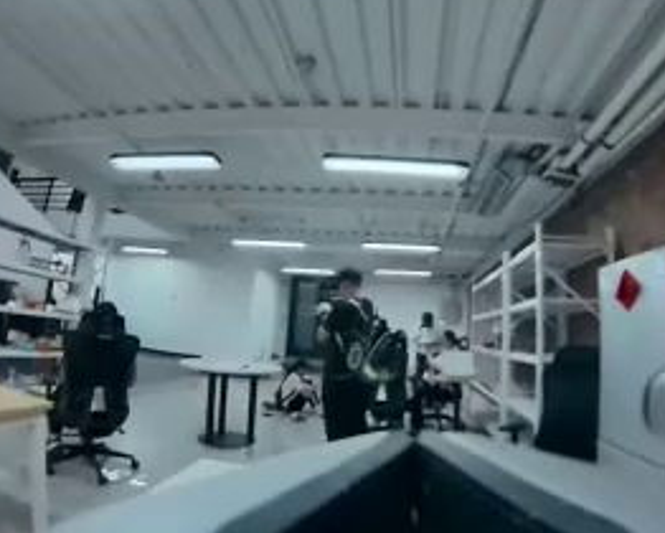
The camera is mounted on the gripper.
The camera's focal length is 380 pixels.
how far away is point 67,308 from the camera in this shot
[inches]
About 139.6 in.
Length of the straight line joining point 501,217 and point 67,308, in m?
About 4.627 m.
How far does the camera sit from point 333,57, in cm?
About 206.9 cm.
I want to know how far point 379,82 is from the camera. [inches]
About 88.7 in.
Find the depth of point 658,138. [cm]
About 161.7 cm.
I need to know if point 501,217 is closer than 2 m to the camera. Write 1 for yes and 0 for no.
0
